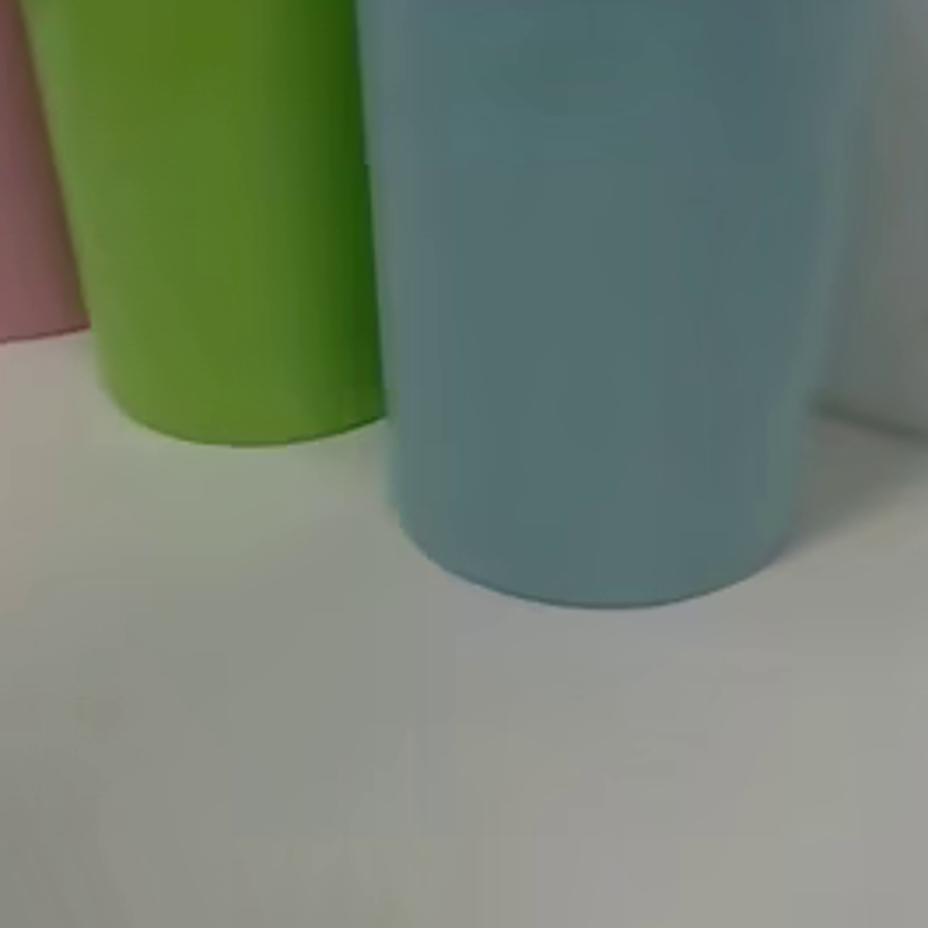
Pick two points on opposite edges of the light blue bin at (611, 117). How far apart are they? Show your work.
Real size ≈ 14.0 cm
Edges: (376, 209), (841, 191)
Apparent size = √((841 − 376)² + (209 − 191)²) = 465 px
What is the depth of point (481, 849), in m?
0.379
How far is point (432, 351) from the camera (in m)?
0.439
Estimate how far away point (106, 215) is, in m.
0.520
